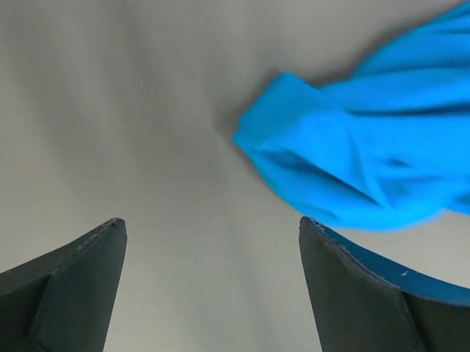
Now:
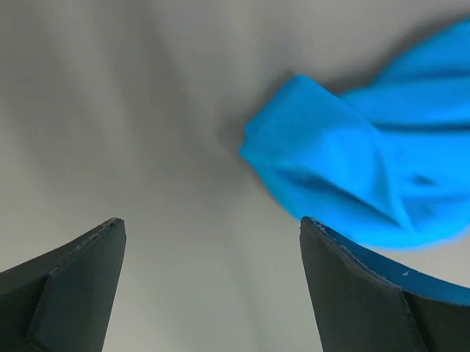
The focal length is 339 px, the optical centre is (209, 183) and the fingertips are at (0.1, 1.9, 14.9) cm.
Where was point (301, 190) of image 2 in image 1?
[288, 172]
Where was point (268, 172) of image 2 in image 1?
[259, 157]
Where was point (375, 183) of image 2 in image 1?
[352, 164]
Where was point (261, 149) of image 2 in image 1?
[252, 137]
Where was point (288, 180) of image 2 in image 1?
[276, 164]
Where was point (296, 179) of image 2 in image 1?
[284, 164]
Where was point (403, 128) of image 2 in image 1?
[377, 115]
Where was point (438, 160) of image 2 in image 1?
[409, 142]
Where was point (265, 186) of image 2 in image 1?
[257, 172]
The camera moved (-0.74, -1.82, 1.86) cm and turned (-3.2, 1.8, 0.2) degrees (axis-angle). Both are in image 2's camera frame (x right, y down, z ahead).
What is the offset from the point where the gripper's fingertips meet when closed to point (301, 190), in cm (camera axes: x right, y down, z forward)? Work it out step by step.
Match in image 1: (288, 172)
Lens distortion: small
Corrected for the turn = (288, 172) rotated by (3.2, -1.8, -0.2) degrees = (277, 153)
Parallax in y = 153 - 190 = -37 px
Pixels from centre = 153 - 183 = -30 px
Depth = (focal length × move down - pixels from centre × move ahead) / parallax = (339 × (-1.82) - (-30) × 1.86) / (-37) = (-616.98 - (-55.8)) / (-37) = -561.18 / (-37) = 15.2 cm
Right of the camera = (x - centre x) × depth / focal length = (301 - 209) × 15.2 / 339 = 4.1 cm
Down from the camera = (y - centre y) × depth / focal length = (190 - 183) × 15.2 / 339 = 0.3 cm
Offset = (right, down, depth) - fingertips = (4.1, 0.3, 15.2) - (0.1, 1.9, 14.9) = (4.0, -1.6, 0.3) cm
Between the fingers? maybe
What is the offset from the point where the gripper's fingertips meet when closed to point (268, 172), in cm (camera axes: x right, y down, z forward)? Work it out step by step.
Match in image 1: (259, 157)
Lens distortion: small
Corrected for the turn = (259, 157) rotated by (3.2, -1.8, -0.2) degrees = (248, 138)
Parallax in y = 138 - 172 = -34 px
Pixels from centre = 138 - 183 = -45 px
Depth = (focal length × move down - pixels from centre × move ahead) / parallax = (339 × (-1.82) - (-45) × 1.86) / (-34) = (-616.98 - (-83.7)) / (-34) = -533.28 / (-34) = 15.7 cm
Right of the camera = (x - centre x) × depth / focal length = (268 - 209) × 15.7 / 339 = 2.7 cm
Down from the camera = (y - centre y) × depth / focal length = (172 - 183) × 15.7 / 339 = -0.5 cm
Offset = (right, down, depth) - fingertips = (2.7, -0.5, 15.7) - (0.1, 1.9, 14.9) = (2.6, -2.4, 0.8) cm
Between the fingers? no
